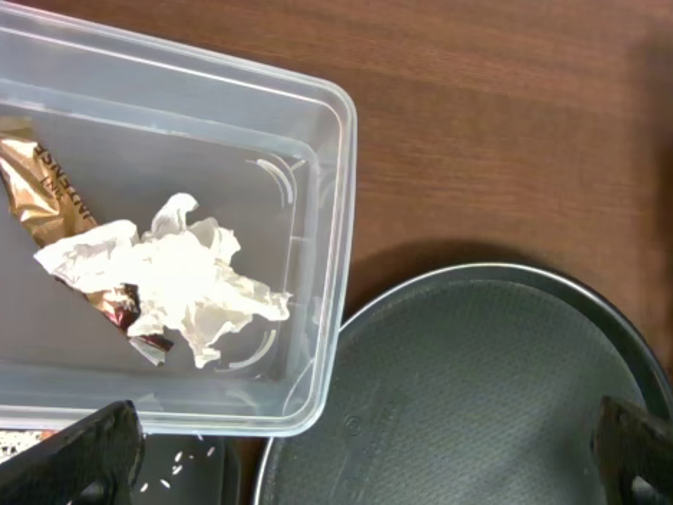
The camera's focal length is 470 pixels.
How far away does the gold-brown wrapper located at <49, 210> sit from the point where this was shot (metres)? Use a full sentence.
The depth of the gold-brown wrapper located at <49, 210> is 0.28 m.

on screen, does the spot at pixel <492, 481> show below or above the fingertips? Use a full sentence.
The spot at pixel <492, 481> appears below the fingertips in the image.

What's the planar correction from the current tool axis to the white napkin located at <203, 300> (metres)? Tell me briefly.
The gripper should go 0.10 m left and 0.07 m down.

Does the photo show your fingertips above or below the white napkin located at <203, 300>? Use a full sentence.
In the photo, the fingertips are below the white napkin located at <203, 300>.

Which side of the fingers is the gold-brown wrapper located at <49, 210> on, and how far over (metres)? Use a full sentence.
Compared with the fingertips, the gold-brown wrapper located at <49, 210> sits off to the side by 0.20 m left.

